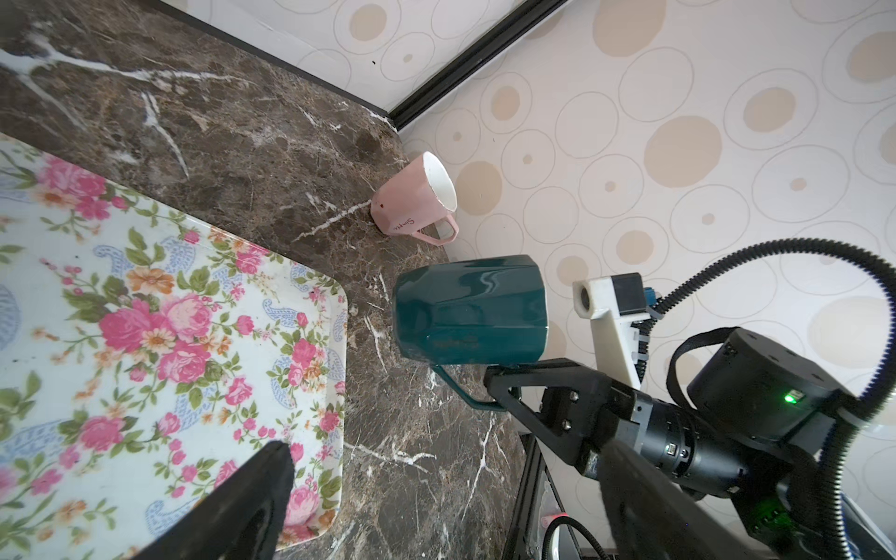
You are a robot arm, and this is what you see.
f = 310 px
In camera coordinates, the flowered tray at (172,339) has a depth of 21.6 cm.
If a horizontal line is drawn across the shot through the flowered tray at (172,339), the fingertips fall below it.
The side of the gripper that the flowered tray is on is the left.
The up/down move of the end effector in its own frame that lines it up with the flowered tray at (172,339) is 4.3 cm down.
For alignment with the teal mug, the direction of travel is right.
